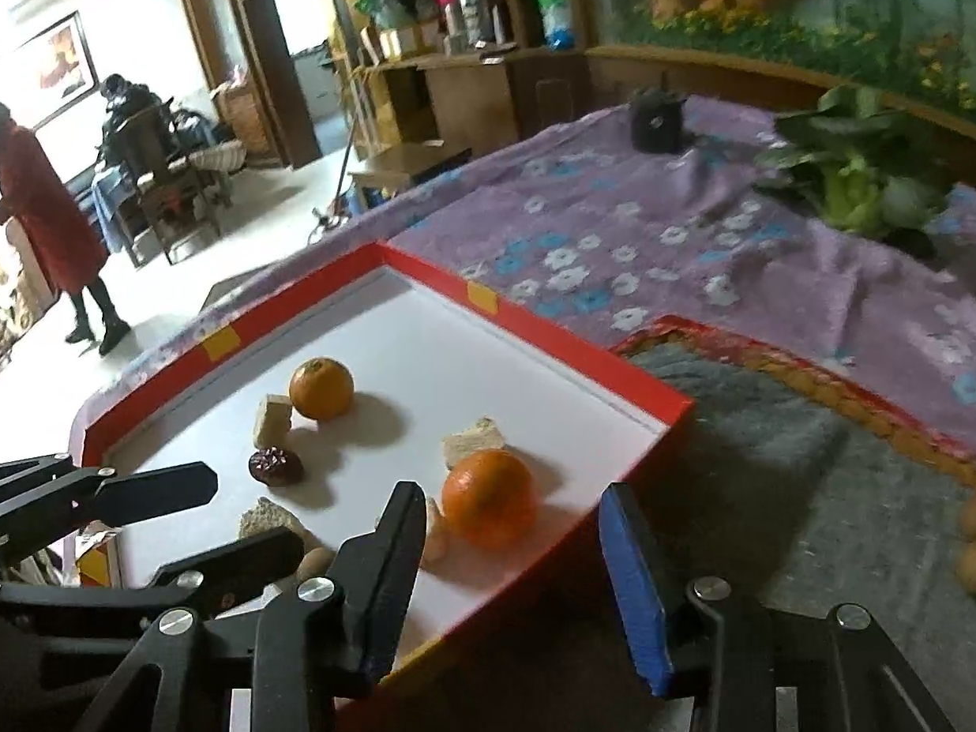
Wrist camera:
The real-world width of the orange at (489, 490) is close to 3.4 centimeters.
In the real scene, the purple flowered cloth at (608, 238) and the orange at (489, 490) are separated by 24.4 centimeters, point to point.
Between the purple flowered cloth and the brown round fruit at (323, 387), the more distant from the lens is the purple flowered cloth.
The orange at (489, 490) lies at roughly 15.9 centimeters from the camera.
